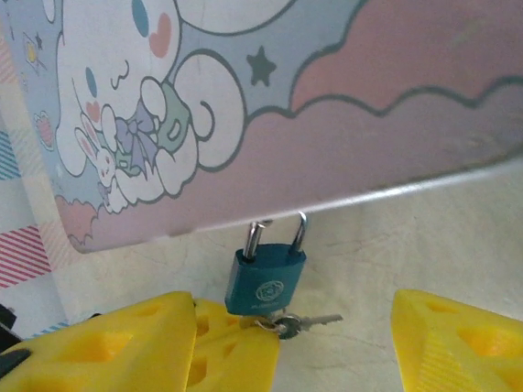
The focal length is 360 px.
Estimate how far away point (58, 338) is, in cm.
6.8
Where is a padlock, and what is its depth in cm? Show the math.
Position in the image: (266, 270)
Endpoints: (234, 256), (301, 271)
Size in pixels = √((301 - 234)² + (271 - 256)²) = 69 px
Actual size ≈ 2.5 cm
Depth = focal length × actual size / size in pixels = 360 × 2.5 / 69 = 13.0 cm
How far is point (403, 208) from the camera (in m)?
0.12
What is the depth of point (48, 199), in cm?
48.3
